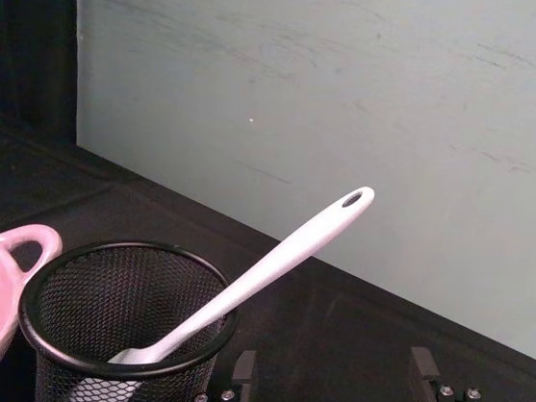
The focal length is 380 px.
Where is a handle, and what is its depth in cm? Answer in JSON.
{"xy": [325, 225], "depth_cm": 16.6}
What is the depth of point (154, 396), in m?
0.158
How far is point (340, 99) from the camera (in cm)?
67.0
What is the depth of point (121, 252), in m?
0.205
